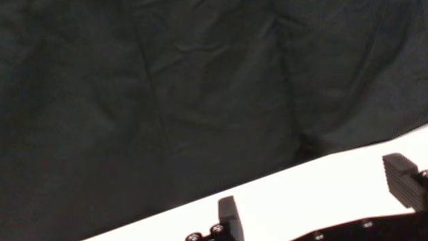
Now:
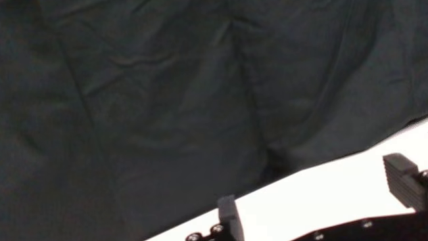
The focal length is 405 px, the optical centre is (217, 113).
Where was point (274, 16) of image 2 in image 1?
[314, 15]
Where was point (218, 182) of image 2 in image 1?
[255, 158]
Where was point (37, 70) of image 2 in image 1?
[115, 51]
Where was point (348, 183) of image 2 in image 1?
[372, 165]
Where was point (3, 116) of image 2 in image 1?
[86, 87]
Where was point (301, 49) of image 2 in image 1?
[337, 45]
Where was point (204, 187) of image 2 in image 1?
[243, 162]
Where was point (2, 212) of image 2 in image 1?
[78, 166]
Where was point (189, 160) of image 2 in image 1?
[232, 137]
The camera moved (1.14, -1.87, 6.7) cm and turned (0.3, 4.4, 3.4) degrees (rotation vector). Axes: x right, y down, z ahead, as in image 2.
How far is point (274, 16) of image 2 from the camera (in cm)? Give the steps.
Same point in image 1: (314, 15)
Lens distortion: small
Corrected for the turn = (314, 15) rotated by (-0.3, -4.4, -3.4) degrees = (276, 14)
Shift in x = 276 − 274 = 2 px, too small to triangulate
Estimated depth ≈ 42.7 cm
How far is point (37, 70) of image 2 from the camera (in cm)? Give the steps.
Same point in image 1: (115, 51)
Lens distortion: small
Corrected for the turn = (115, 51) rotated by (-0.3, -4.4, -3.4) degrees = (78, 59)
Shift in x = 78 − 37 = 41 px
Pixels from centre = 78 − 217 = -139 px
Depth = (focal length × move right − pixels from centre × move ahead) / shift = (405 × 1.14 − (-139) × 6.7) / 41 = (461.7 − (-931.3)) / 41 = 1393 / 41 = 34.0 cm
